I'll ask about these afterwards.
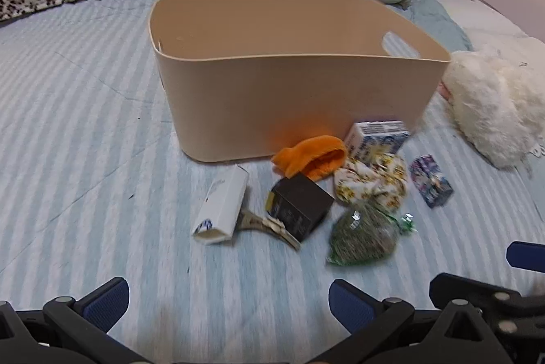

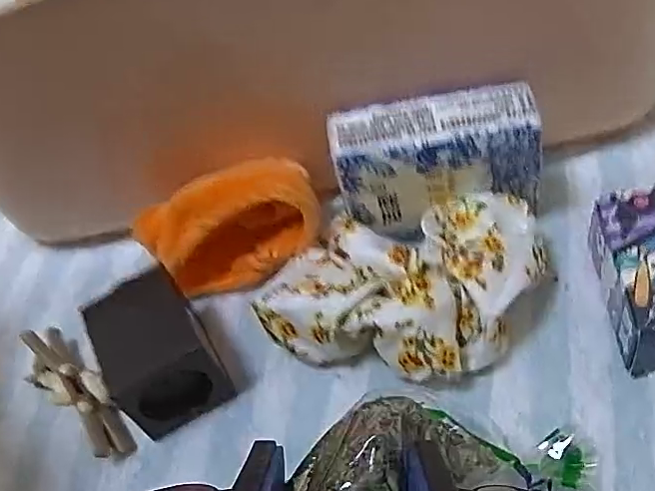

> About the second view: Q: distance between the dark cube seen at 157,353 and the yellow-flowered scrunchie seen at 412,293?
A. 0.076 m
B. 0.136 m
A.
